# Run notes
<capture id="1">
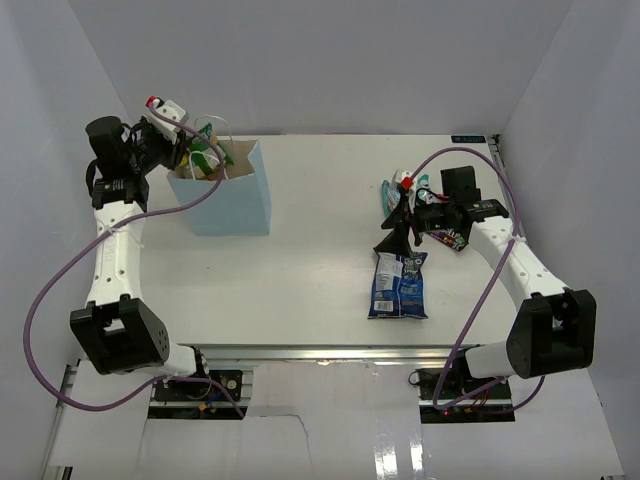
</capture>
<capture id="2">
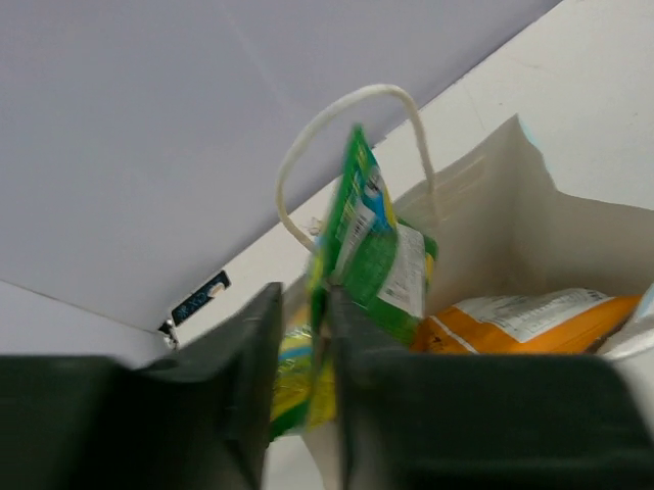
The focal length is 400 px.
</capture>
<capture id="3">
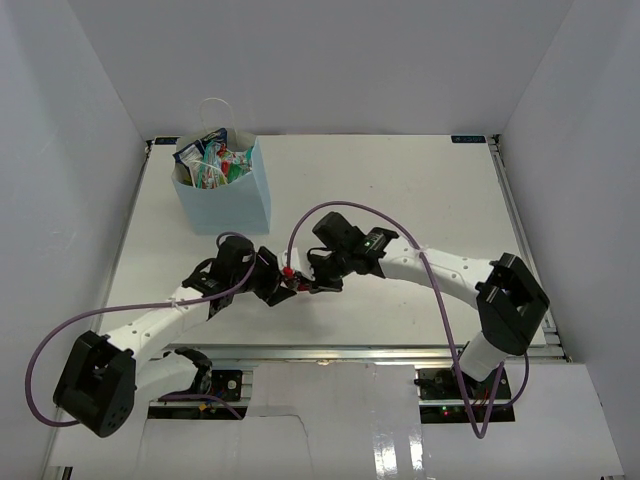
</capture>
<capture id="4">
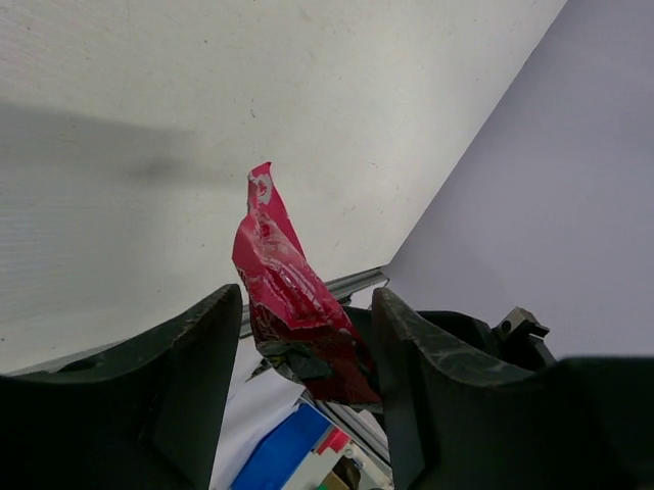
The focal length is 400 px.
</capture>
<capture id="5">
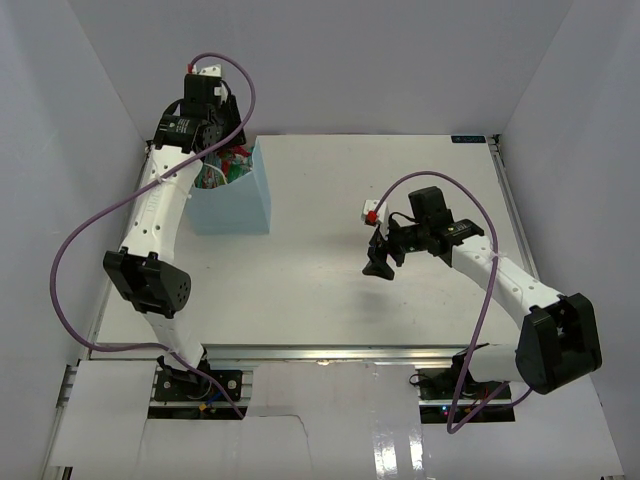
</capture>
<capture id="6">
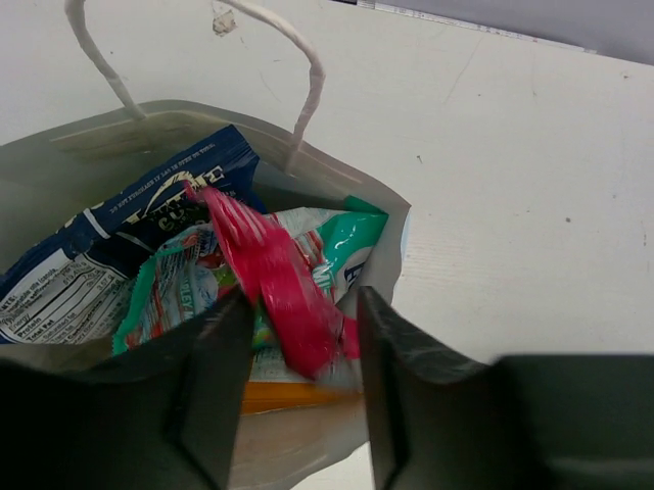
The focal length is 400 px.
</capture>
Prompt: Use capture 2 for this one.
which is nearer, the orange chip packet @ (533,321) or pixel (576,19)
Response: The orange chip packet @ (533,321).

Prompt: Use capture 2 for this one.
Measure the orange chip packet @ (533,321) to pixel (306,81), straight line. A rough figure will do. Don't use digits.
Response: Thirty-nine centimetres.

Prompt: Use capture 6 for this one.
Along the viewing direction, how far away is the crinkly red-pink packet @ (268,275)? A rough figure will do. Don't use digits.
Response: Fifteen centimetres.

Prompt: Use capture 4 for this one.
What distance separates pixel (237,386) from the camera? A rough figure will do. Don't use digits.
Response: Forty-eight centimetres.

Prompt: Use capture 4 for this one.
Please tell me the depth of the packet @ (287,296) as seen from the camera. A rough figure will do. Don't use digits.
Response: Twelve centimetres.

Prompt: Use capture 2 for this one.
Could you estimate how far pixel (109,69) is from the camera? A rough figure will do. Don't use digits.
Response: Thirty-eight centimetres.

